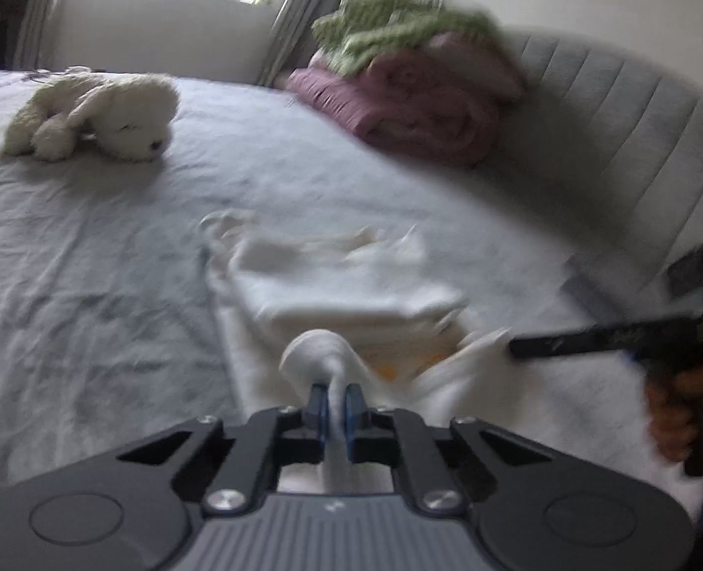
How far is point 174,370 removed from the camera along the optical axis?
191 mm

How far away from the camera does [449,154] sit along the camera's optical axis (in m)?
1.06

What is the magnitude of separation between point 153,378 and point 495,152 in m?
1.21

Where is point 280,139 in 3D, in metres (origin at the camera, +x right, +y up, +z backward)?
(-0.141, 0.297, -0.697)

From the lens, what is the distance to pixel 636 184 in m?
0.72

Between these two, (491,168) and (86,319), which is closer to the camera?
(86,319)

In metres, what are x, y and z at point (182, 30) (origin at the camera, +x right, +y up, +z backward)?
(-1.020, 1.612, -1.715)

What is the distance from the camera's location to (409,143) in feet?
3.20

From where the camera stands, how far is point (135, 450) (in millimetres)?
67

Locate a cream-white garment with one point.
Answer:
(338, 293)

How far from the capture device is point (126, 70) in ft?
5.57

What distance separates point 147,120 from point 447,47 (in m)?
0.81

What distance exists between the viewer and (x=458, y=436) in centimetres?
8.5

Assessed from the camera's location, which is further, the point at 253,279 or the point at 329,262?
the point at 329,262

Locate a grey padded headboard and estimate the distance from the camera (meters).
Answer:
[609,125], 0.800 meters

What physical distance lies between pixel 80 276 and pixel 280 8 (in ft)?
7.99

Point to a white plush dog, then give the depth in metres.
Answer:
(101, 115), 0.353 metres

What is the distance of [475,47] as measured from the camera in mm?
867

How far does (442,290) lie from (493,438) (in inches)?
9.26

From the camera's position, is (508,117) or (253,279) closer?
(253,279)
